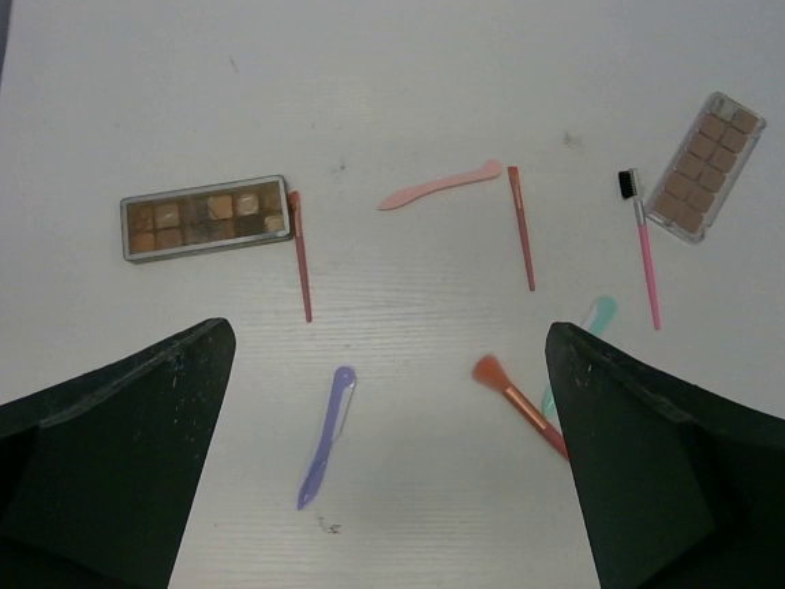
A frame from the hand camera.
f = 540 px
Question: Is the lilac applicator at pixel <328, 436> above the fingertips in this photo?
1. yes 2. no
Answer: 2

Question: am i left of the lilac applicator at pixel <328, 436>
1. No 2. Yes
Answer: 1

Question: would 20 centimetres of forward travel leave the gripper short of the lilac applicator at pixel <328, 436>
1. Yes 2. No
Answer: 2

